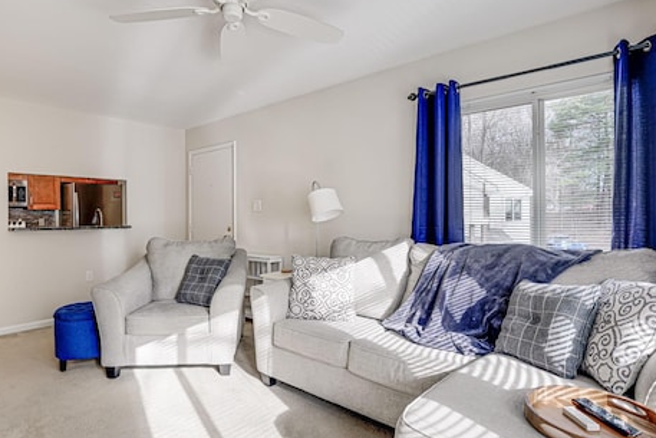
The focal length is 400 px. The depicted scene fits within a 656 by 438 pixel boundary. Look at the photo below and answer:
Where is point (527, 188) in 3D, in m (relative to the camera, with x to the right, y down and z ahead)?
(1.33, -0.20, 2.75)

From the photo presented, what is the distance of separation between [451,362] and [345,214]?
6.01 ft

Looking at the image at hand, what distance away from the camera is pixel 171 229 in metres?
5.22

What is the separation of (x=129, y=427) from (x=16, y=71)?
2.90m

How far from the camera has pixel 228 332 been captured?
284 centimetres

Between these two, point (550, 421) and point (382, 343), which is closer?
point (550, 421)

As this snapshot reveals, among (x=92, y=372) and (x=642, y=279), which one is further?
(x=92, y=372)

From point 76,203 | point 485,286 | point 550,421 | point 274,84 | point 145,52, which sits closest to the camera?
point 550,421

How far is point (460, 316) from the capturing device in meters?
2.32

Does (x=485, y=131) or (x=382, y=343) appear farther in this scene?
(x=485, y=131)

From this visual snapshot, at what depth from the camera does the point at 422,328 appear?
93.5 inches

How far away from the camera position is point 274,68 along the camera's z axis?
10.6ft

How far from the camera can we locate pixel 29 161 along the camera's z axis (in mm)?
3942

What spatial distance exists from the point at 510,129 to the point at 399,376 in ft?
6.11

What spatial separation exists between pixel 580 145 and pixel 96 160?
4.69 m

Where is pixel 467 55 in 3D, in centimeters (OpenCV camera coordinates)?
(100, -119, 294)

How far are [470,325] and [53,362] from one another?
3.13 metres

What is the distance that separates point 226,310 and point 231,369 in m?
0.47

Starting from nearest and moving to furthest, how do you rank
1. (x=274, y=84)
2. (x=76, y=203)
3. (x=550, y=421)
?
(x=550, y=421), (x=274, y=84), (x=76, y=203)

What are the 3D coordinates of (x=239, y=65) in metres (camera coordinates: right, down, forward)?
(-0.72, -1.24, 3.14)

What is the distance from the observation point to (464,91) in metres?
2.96

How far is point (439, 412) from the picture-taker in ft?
4.68

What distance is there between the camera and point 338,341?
2.31 meters
